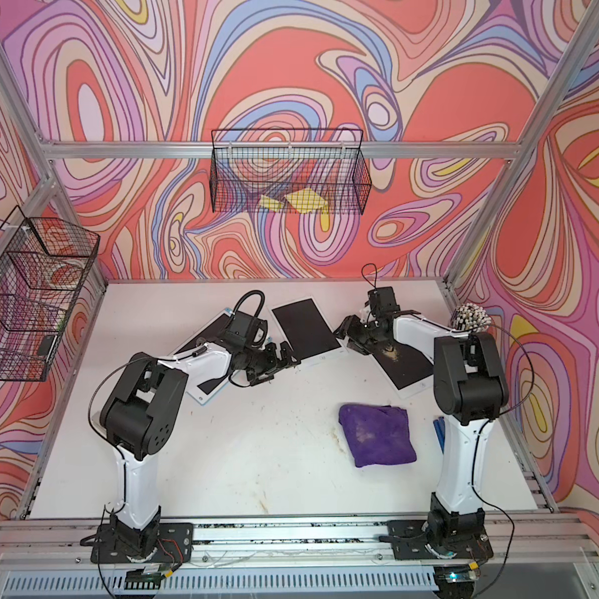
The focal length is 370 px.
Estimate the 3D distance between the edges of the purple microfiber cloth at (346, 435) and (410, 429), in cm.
15.6
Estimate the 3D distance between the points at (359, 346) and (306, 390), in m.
0.18
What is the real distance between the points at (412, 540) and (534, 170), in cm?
91.2
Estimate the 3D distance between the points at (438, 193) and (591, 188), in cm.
35.1
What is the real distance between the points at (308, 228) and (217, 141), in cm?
37.1
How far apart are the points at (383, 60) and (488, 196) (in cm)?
49.0
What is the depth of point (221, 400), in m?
0.97
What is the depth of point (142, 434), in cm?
51.1
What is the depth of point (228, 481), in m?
0.84
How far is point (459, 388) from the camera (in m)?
0.57
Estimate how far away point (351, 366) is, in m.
1.02
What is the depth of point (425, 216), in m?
1.09
